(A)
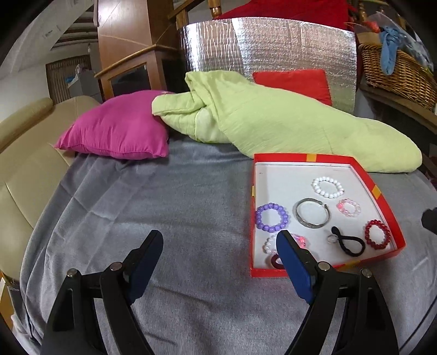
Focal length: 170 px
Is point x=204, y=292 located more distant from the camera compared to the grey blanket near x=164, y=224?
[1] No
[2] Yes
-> 1
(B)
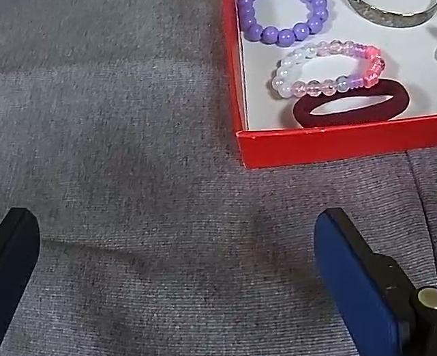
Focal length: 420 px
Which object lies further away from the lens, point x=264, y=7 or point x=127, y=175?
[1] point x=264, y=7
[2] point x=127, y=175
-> 1
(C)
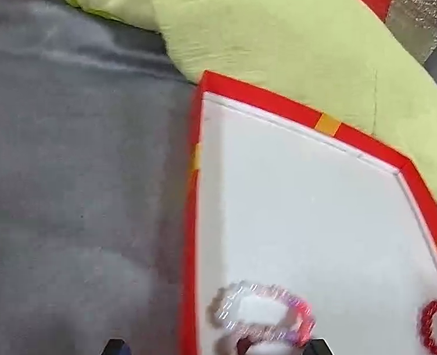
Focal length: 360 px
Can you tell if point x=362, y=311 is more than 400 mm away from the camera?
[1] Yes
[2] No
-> 2
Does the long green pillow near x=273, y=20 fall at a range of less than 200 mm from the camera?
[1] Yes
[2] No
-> 2
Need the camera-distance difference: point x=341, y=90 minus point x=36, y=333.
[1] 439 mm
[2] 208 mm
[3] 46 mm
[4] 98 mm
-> 2
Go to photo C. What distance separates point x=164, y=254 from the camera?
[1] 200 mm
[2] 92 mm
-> 1
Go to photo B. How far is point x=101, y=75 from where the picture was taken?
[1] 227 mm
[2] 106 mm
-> 1
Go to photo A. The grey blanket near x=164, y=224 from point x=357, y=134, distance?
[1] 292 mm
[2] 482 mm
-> 2
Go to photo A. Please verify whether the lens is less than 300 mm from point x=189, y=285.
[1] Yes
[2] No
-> 1
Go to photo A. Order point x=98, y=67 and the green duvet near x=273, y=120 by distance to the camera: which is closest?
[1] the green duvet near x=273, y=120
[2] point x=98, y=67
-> 1
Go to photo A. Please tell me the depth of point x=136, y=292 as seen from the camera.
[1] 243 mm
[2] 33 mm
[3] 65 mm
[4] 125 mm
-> 3
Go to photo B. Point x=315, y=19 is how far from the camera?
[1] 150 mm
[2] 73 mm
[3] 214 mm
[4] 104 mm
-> 3
